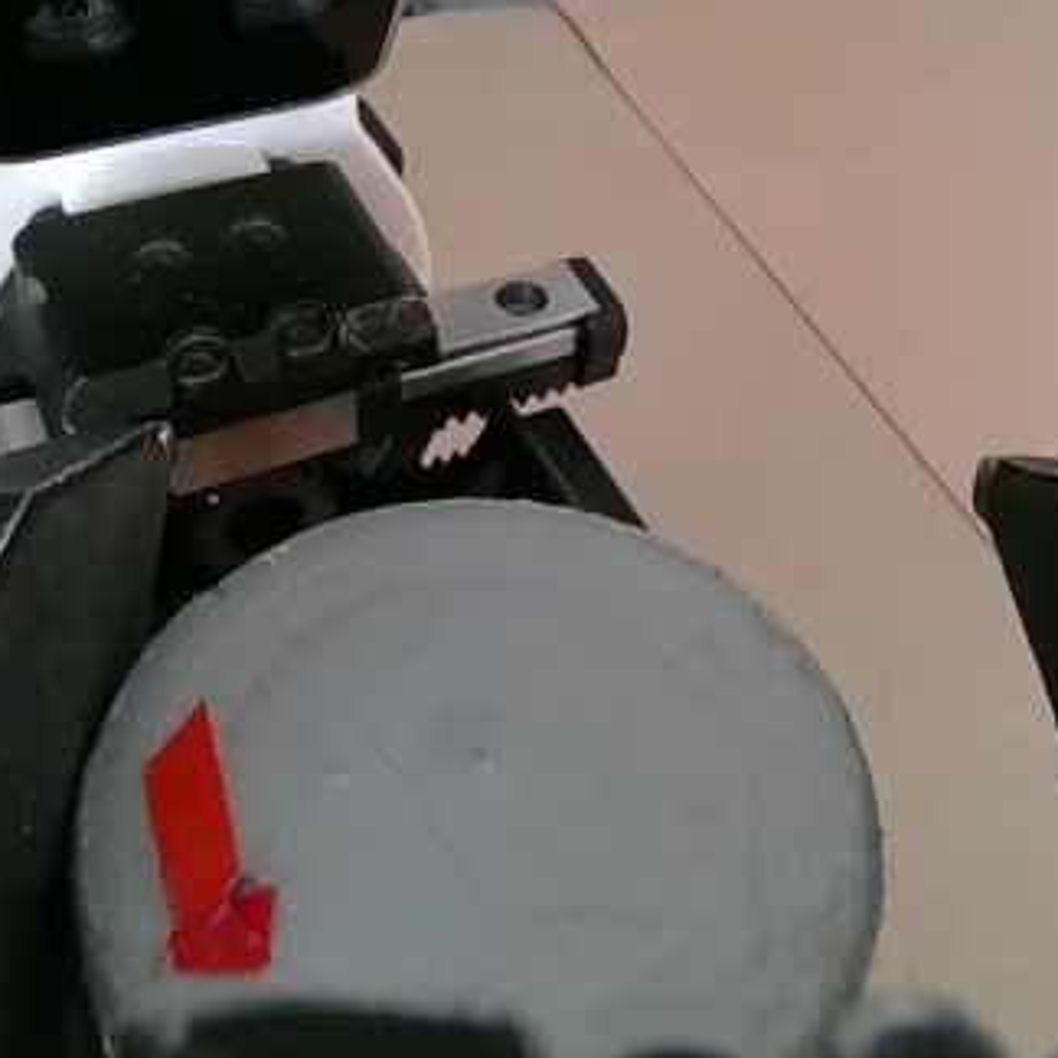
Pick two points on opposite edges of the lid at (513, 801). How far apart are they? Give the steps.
Actual span ~ 5.0 cm
Endpoints: (92, 756), (881, 842)
Span in pixels = sqrt((881 - 92)**2 + (842 - 756)**2) = 794 px
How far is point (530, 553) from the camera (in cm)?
8.6
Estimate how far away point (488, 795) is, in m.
0.072
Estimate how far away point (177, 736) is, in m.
0.075
